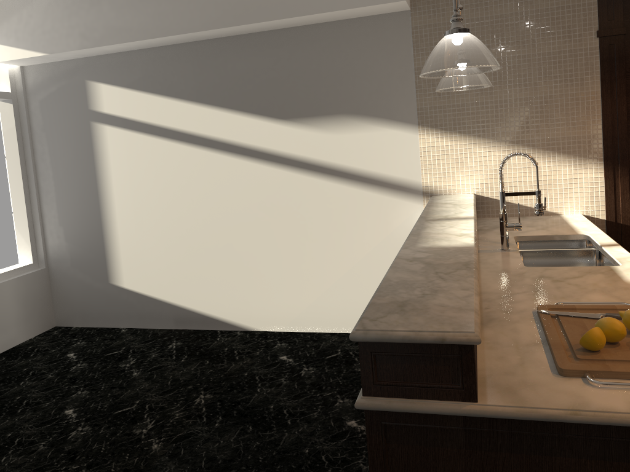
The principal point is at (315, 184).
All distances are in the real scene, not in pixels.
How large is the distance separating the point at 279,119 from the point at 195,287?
1670mm

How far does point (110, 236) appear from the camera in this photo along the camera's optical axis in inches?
196

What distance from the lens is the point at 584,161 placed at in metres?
3.80

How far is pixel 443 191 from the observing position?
13.4ft

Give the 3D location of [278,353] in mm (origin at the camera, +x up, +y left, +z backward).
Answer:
(-1282, 277, -4116)

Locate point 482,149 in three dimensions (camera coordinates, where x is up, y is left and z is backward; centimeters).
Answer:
(26, -123, -399)

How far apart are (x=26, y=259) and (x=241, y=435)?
10.6 feet

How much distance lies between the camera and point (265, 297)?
4599 mm

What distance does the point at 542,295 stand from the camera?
7.00 ft

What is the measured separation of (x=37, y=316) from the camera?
5047mm

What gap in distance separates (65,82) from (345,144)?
266 cm

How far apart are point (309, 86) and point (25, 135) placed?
279cm

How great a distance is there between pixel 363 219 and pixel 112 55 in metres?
2.63

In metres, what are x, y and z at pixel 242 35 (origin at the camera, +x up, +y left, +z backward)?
(1.21, 0.59, -4.41)

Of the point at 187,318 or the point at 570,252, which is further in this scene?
the point at 187,318

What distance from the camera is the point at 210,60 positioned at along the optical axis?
4514 mm

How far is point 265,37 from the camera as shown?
4363 millimetres

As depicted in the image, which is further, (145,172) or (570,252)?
(145,172)

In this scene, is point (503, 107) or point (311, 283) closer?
point (503, 107)

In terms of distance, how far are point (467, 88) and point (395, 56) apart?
0.99m

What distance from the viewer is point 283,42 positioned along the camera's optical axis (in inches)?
170

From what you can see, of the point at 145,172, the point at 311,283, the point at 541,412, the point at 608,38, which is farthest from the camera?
the point at 145,172

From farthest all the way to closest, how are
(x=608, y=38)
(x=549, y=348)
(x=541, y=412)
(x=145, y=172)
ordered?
(x=145, y=172) → (x=608, y=38) → (x=549, y=348) → (x=541, y=412)
